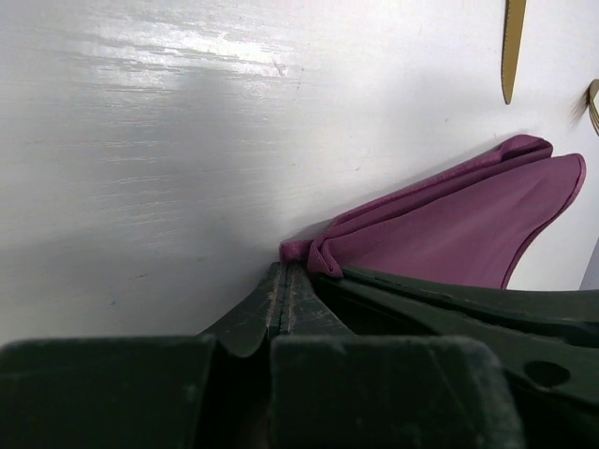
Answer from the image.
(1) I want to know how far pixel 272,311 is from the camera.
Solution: Approximately 3.7 in.
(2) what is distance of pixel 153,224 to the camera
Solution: Approximately 4.4 in.
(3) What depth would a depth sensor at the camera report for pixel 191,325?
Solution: Approximately 5.2 in.
